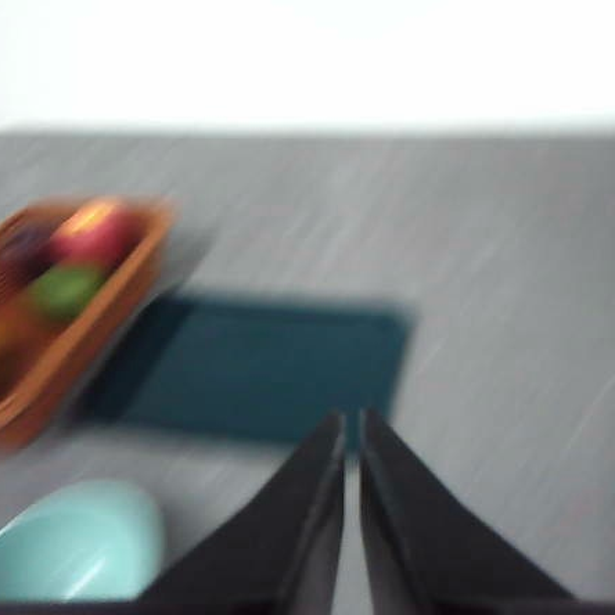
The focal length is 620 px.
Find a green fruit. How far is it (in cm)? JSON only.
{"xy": [65, 288], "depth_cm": 57.9}
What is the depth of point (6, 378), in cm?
55.8
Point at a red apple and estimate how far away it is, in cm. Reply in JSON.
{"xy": [96, 234], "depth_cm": 61.2}
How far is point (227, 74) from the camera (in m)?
0.878
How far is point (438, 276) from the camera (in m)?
0.620
